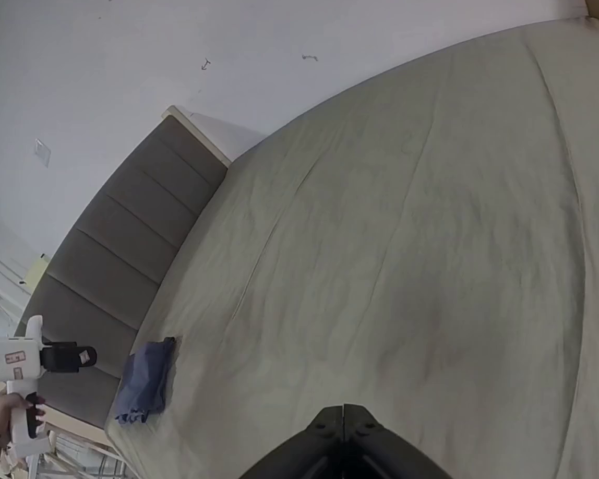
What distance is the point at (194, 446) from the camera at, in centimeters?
35.8
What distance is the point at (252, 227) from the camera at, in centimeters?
66.8
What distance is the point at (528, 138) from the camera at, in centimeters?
31.6
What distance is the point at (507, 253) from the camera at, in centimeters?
24.5
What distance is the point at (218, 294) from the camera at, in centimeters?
57.9
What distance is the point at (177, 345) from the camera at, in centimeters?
57.7
